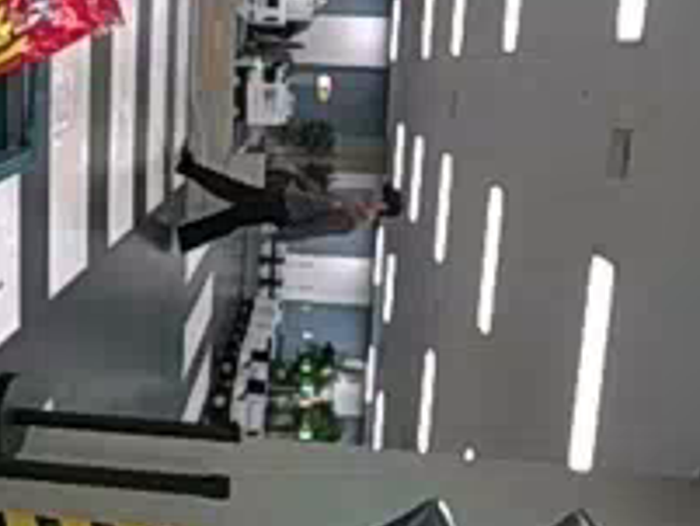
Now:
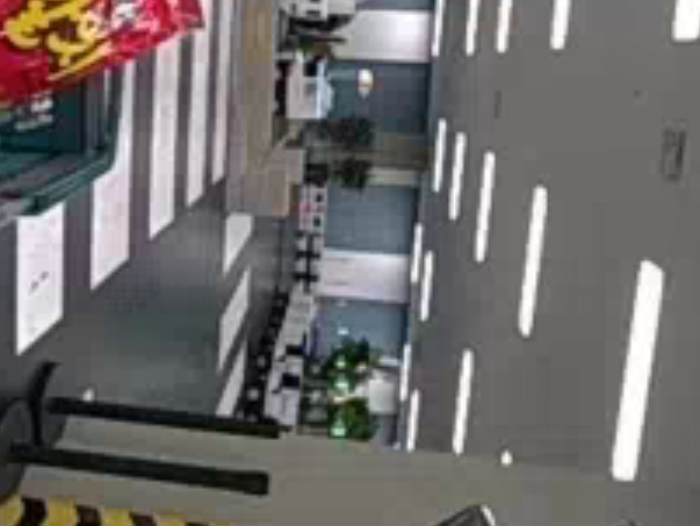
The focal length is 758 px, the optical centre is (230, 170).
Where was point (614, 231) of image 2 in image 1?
[567, 229]
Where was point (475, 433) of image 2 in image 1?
[438, 433]
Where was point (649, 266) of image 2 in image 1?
[600, 262]
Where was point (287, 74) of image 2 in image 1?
[246, 81]
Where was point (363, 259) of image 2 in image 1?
[327, 263]
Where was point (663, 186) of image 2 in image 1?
[611, 183]
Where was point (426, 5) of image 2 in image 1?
[383, 10]
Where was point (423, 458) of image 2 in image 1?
[382, 456]
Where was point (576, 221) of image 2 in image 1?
[530, 219]
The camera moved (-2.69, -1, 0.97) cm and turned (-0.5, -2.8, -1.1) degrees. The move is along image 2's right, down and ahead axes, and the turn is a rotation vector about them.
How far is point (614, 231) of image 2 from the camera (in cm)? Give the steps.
Same point in image 1: (567, 229)
Lens distortion: small
Corrected for the turn = (567, 229) rotated by (0.5, 2.8, 1.1) degrees = (611, 231)
Shift in x = 611 - 614 = -3 px, too small to triangulate
Estimated depth ≈ 455.3 cm
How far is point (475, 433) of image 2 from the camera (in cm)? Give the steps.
Same point in image 1: (438, 433)
Lens distortion: small
Corrected for the turn = (438, 433) rotated by (0.5, 2.8, 1.1) degrees = (473, 434)
Shift in x = 473 - 475 = -2 px, too small to triangulate
Estimated depth ≈ 792.8 cm
